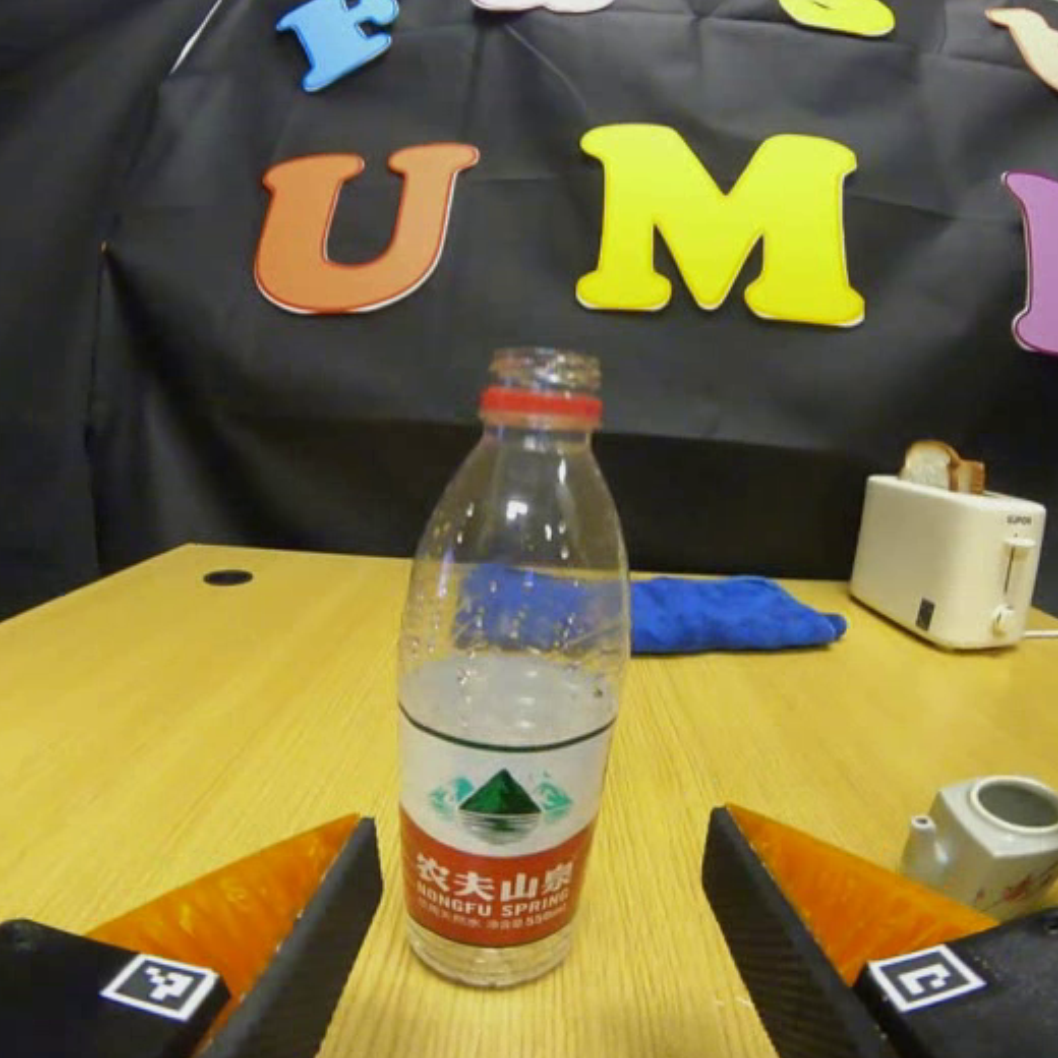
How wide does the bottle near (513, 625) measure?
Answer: Looks like 5.2 cm.
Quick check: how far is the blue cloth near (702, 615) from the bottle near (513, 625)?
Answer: They're about 38.2 cm apart.
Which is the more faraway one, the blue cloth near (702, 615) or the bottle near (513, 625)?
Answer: Farther: the blue cloth
